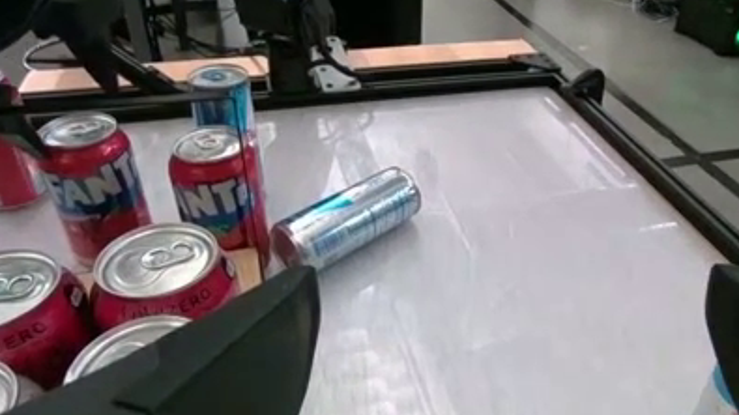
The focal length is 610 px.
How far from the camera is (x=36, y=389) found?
9.96 inches

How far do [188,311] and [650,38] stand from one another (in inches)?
159.77

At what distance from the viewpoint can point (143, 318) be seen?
0.278 m

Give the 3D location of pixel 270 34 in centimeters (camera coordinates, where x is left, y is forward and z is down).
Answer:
(11.8, 76.8, -21.3)

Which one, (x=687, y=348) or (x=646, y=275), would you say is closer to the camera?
(x=687, y=348)

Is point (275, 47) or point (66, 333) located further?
point (275, 47)

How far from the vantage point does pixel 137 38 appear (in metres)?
2.292

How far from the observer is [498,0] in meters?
4.260

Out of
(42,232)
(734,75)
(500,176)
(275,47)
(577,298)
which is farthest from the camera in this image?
(734,75)

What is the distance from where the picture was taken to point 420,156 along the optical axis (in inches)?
27.70

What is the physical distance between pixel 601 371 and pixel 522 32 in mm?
3604

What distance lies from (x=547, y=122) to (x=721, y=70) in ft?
10.320

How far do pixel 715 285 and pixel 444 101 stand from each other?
73.9 cm

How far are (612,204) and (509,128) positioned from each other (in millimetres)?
189

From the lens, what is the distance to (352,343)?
1.563ft

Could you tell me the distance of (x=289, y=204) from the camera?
63.1 cm

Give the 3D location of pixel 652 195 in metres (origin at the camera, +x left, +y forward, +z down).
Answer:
(-0.308, 0.627, -0.013)

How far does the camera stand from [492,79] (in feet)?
2.824

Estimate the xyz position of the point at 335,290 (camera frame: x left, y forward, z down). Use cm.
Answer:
(2.6, 52.4, 7.0)

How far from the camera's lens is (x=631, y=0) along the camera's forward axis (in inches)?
170.36

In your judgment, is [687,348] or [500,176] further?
[500,176]

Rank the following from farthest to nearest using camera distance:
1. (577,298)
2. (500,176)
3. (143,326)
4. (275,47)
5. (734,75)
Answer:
(734,75)
(275,47)
(500,176)
(577,298)
(143,326)

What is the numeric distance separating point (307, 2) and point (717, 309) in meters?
0.708
